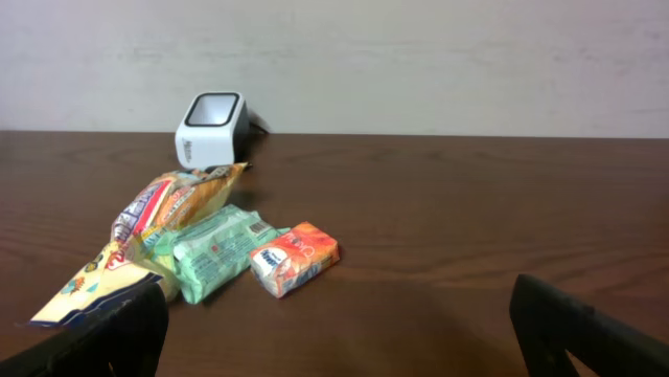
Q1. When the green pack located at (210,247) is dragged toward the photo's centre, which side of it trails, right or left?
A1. left

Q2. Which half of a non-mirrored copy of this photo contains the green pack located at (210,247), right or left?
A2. left

